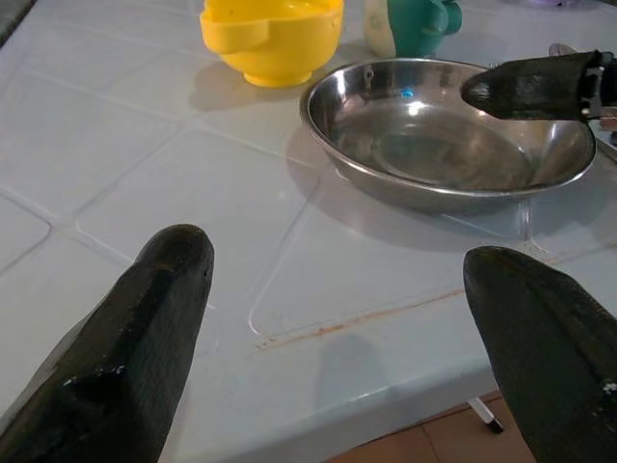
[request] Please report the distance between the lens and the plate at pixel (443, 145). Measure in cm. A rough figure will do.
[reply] approximately 25 centimeters
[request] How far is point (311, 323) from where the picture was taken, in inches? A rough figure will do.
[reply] approximately 6 inches
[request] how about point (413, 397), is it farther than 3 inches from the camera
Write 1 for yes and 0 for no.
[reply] 1
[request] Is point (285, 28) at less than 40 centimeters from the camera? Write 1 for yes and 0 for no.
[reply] 1
